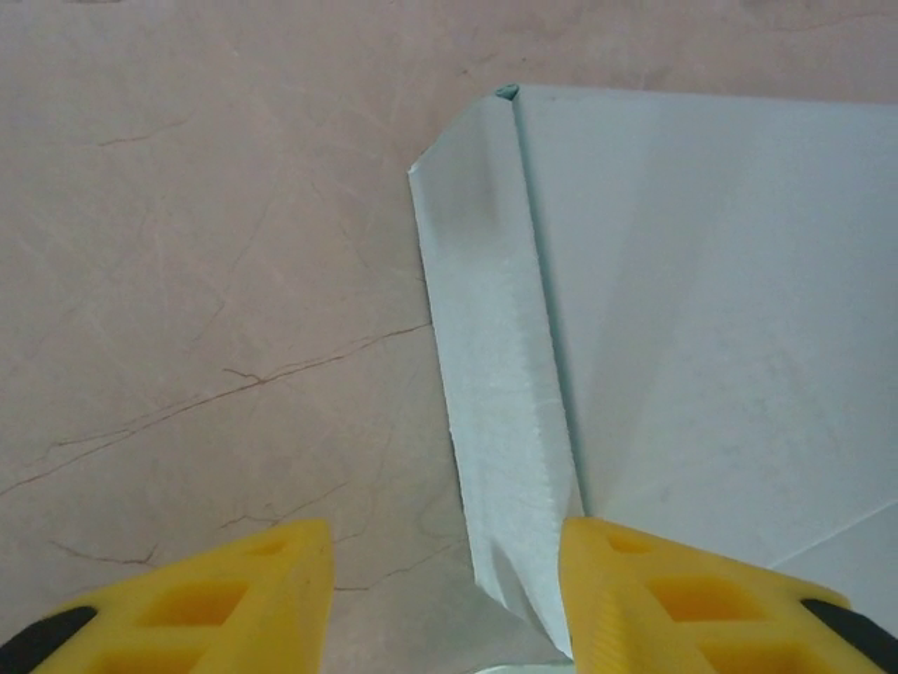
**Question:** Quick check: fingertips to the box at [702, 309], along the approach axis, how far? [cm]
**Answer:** 3.5 centimeters

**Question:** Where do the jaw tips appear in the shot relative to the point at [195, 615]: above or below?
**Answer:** above

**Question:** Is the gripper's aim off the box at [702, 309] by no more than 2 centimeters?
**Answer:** no

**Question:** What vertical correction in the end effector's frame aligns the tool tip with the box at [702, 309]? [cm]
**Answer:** up 2.9 centimeters

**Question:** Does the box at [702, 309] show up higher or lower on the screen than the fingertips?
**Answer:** higher

